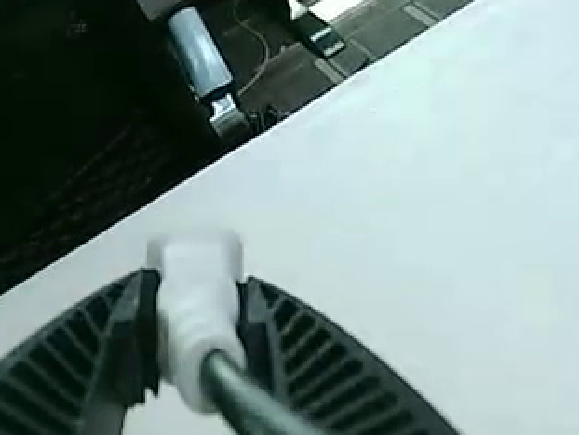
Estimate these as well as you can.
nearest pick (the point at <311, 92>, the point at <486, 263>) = the point at <486, 263>
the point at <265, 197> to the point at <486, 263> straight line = 13.7 centimeters
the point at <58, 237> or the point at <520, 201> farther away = the point at <58, 237>
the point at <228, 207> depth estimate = 46.9 centimeters
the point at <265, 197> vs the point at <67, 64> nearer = the point at <265, 197>
